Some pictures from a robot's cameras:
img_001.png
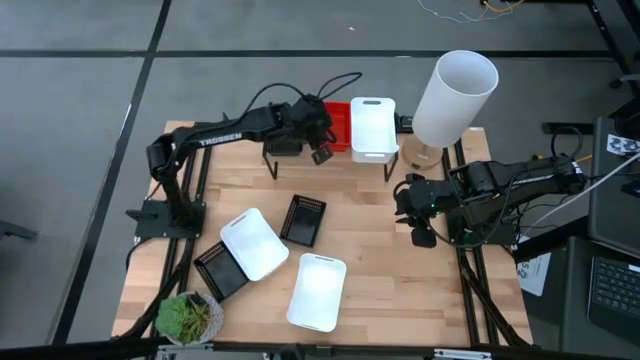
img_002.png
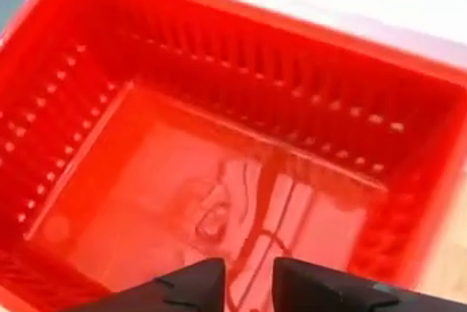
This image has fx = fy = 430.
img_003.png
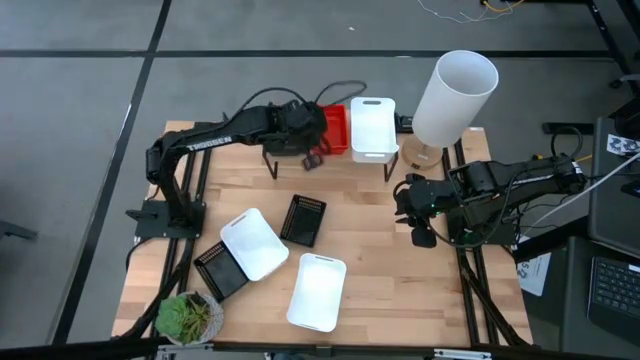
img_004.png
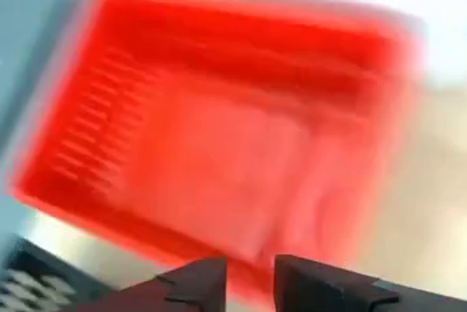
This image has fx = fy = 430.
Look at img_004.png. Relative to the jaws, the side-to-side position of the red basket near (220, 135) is 0.1 centimeters left.
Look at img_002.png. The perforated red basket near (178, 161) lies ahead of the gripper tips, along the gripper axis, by 24.7 centimeters.
